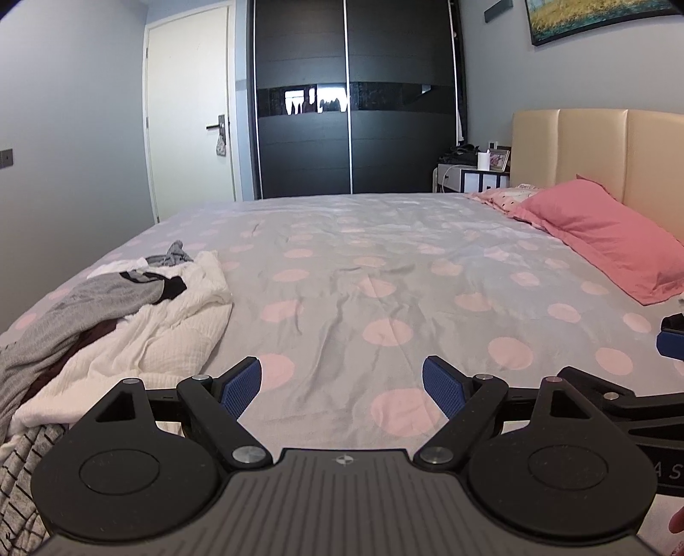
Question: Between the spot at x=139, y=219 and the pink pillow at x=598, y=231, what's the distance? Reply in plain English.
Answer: Around 2796 millimetres, point to point.

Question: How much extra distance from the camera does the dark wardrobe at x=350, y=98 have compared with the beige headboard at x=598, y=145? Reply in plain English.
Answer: By about 1276 millimetres.

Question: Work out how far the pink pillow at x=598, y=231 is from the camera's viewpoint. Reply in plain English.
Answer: It's roughly 713 millimetres from the lens.

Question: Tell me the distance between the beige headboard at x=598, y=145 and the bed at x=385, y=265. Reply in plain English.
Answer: Roughly 1093 millimetres.

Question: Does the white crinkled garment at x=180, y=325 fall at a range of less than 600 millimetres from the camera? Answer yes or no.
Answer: yes

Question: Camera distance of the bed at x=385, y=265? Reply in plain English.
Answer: Somewhere near 706 millimetres.

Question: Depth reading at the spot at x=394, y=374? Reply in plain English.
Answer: Depth: 374 millimetres.

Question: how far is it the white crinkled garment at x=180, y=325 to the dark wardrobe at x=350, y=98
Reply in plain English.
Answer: About 2324 millimetres.

